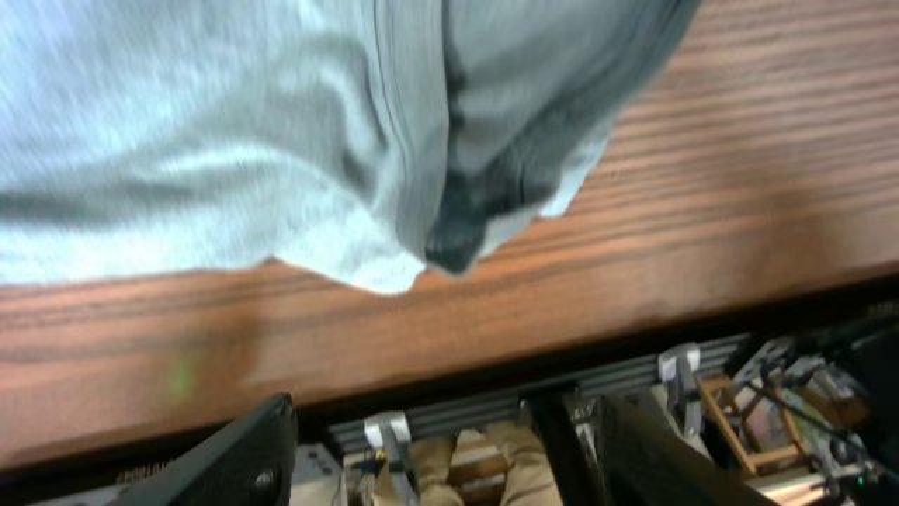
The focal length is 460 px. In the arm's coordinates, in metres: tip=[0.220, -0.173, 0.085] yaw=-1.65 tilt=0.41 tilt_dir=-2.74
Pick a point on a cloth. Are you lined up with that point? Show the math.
Cloth: pixel (347, 138)
Where the gripper would land: (394, 153)
Gap right in the image: about -0.015 m
Gap up in the image: about 0.008 m
Image right, in the arm's axes = (cos(yaw), sin(yaw)) = (cos(-1.65), sin(-1.65)) = (-0.079, -0.997)
Image up, in the arm's axes = (-sin(yaw), cos(yaw)) = (0.997, -0.079)
Move = gap right * image right + gap up * image up = -0.015 * (-0.079, -0.997) + 0.008 * (0.997, -0.079) = (0.009, 0.014) m
Goal = tip + move = (0.220, -0.173) + (0.009, 0.014) = (0.229, -0.159) m
Distance to move = sqrt(0.009^2 + 0.014^2) = 0.017 m
Lined up (within 0.02 m)? 0.017 < 0.02, so yes
